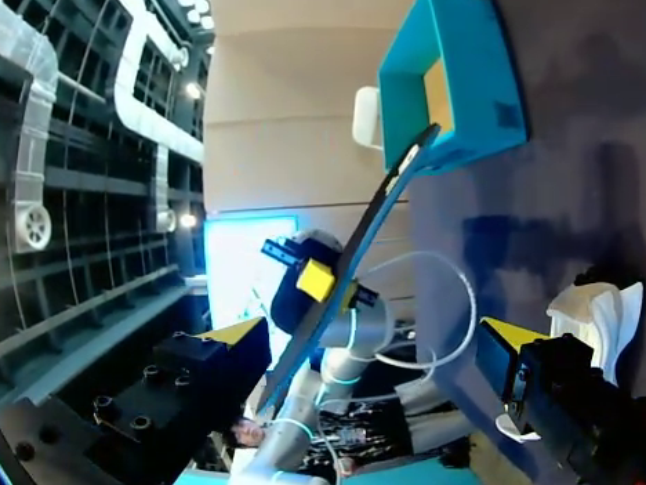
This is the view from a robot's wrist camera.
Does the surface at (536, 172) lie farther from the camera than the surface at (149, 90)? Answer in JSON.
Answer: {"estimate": false}
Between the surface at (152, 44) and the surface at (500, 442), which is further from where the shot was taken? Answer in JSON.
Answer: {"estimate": "surface at (152, 44)"}
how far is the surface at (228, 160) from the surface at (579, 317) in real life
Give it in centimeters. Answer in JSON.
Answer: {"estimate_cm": 211.1}
